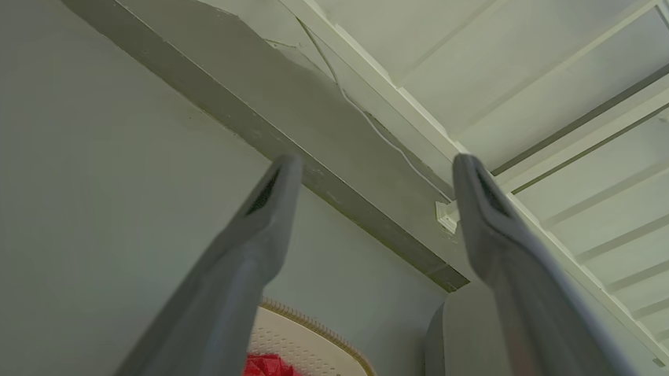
Question: From where this photo was taken, how far away is the spot at pixel (97, 104)?
A: 28 centimeters
B: 61 centimeters
Answer: B

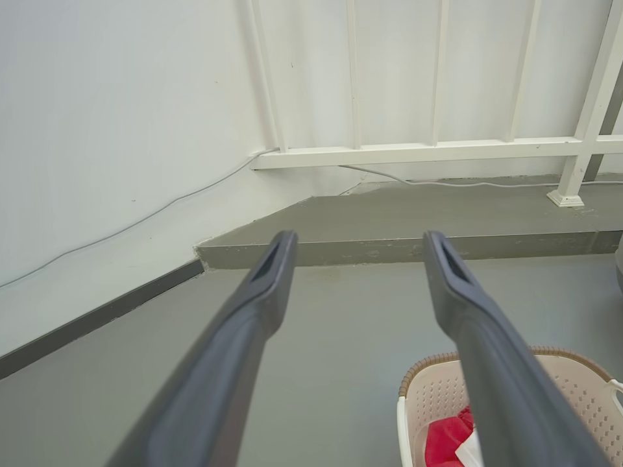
Question: From where this photo was taken, how far away is the spot at pixel (114, 318)?
A: 300 centimeters
B: 153 centimeters
C: 78 centimeters
D: 587 centimeters
Answer: C

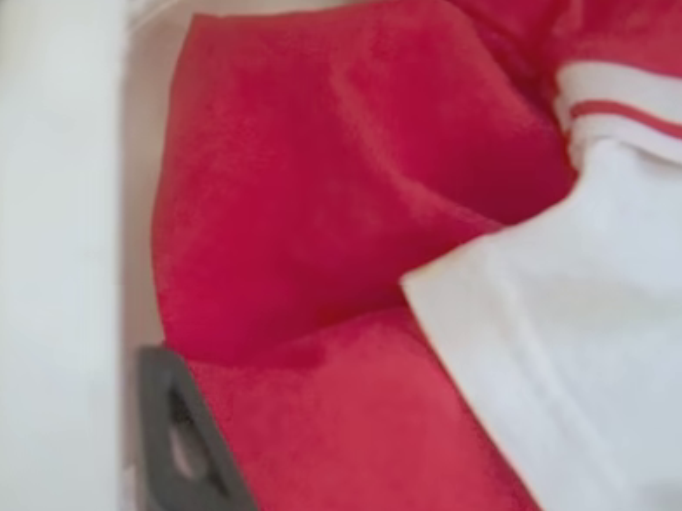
Question: From where this photo was taken, how far away is the spot at pixel (192, 261)?
A: 27 centimeters
B: 16 centimeters
C: 9 centimeters
D: 47 centimeters
Answer: B

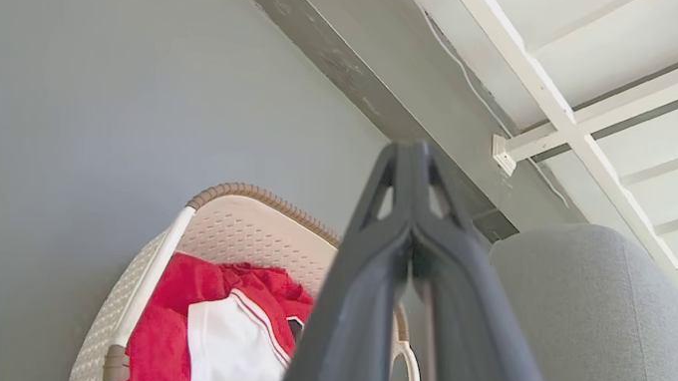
Question: From where this photo was taken, how far away is the spot at pixel (583, 40)?
A: 99 centimeters
B: 153 centimeters
C: 236 centimeters
D: 365 centimeters
Answer: A

